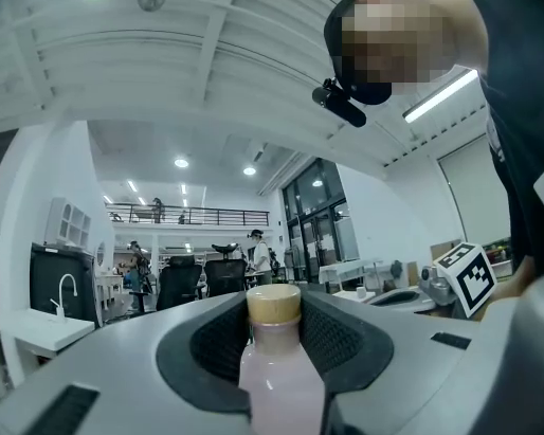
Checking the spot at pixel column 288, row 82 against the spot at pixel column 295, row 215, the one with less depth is the spot at pixel column 288, row 82.
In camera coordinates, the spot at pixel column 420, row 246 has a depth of 2.62 m.
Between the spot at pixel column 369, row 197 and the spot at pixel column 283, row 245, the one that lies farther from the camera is the spot at pixel column 283, row 245.
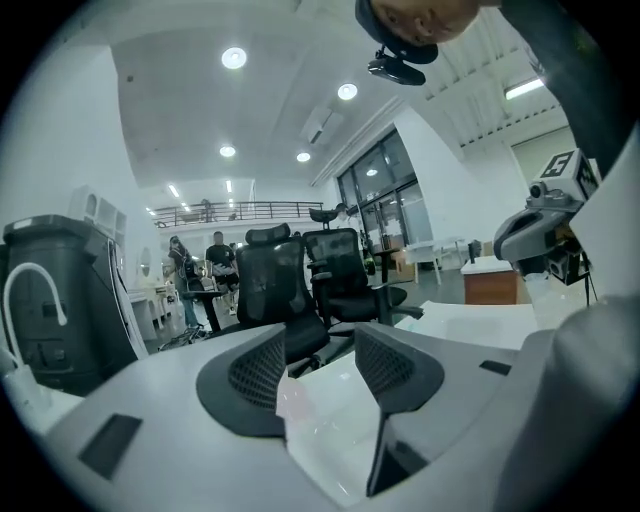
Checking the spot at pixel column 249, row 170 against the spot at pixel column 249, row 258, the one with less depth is the spot at pixel column 249, row 258.
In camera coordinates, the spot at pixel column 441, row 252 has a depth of 2.88 m.
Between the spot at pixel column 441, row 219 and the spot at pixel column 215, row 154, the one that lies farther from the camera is the spot at pixel column 215, row 154.
